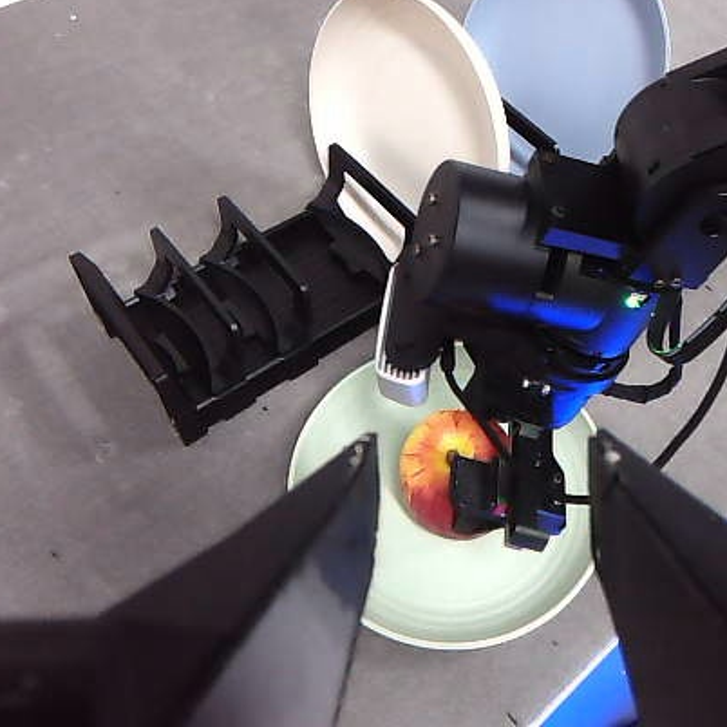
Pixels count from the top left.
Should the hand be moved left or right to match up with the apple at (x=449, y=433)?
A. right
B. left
B
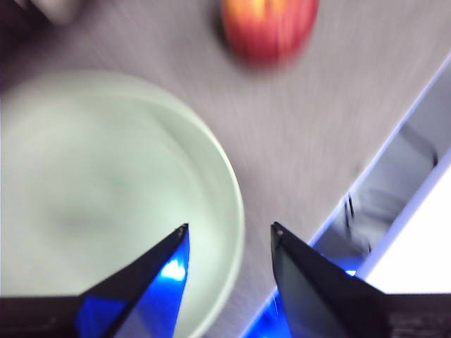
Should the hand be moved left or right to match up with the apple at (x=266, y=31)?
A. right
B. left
A
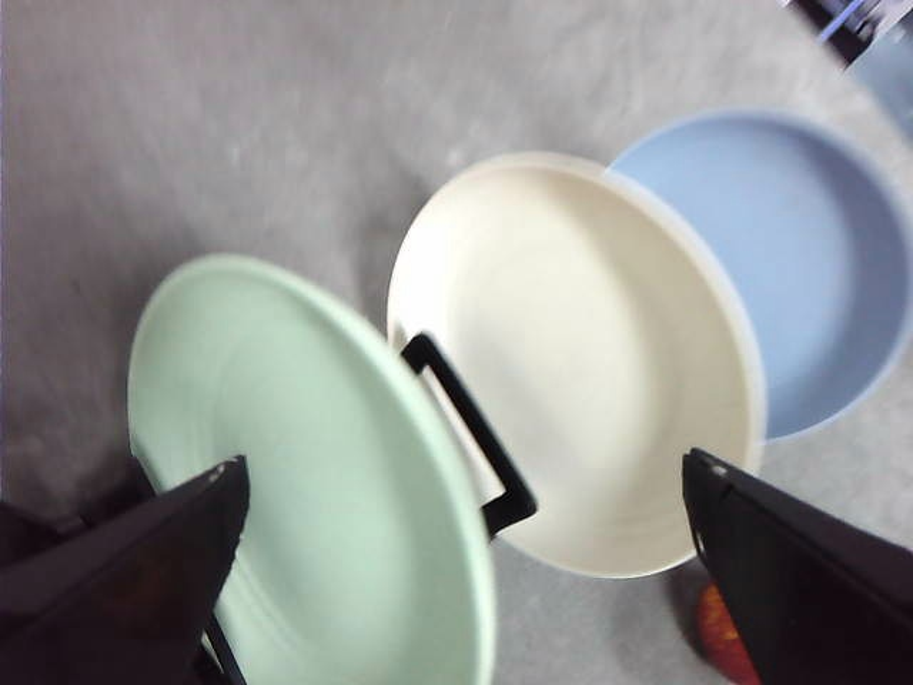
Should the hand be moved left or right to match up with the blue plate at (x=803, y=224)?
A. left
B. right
B
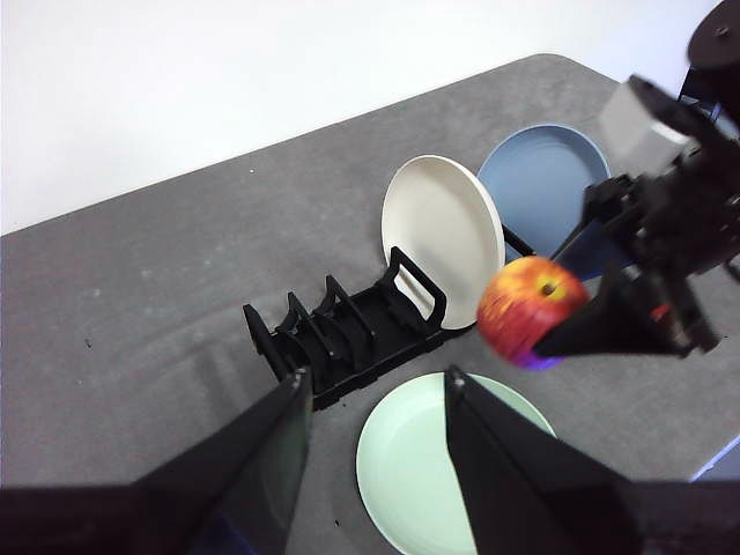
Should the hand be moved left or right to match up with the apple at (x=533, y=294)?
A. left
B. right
B
